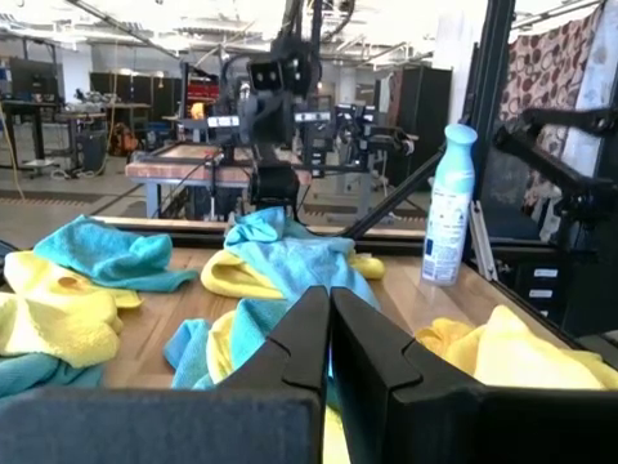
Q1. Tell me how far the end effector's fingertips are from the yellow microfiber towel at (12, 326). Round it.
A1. 34 cm.

